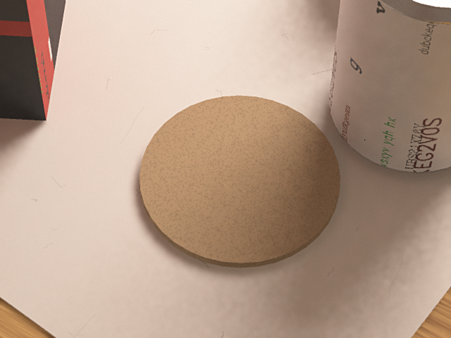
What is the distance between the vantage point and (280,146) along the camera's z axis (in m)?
0.620

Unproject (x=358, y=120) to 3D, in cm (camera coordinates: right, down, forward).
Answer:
(5.7, -2.1, 60.0)

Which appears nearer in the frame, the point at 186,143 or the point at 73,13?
the point at 186,143

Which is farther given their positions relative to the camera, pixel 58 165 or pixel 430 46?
pixel 58 165

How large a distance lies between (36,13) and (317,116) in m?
0.135

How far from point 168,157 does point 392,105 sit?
0.103 meters

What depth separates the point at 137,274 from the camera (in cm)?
58.8

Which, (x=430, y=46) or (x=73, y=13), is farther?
(x=73, y=13)

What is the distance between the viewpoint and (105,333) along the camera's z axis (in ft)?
1.878

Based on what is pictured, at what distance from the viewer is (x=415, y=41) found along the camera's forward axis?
540mm

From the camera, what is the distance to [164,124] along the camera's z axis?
62.6 centimetres

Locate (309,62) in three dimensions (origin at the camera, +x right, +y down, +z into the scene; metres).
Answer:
(0.039, -0.049, 0.651)

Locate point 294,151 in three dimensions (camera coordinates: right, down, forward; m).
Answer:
(0.030, -0.008, 0.618)

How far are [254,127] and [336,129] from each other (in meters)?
0.037

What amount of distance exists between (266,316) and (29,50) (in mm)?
148

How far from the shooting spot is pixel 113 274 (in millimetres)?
588

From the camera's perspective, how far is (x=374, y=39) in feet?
1.814

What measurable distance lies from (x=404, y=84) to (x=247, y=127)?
0.089 metres

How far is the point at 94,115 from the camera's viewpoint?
2.077ft

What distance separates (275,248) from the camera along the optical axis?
591 millimetres

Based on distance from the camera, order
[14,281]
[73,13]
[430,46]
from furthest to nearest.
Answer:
[73,13] > [14,281] > [430,46]

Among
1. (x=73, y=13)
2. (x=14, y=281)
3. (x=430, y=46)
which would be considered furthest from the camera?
(x=73, y=13)

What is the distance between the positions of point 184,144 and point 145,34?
0.223 ft
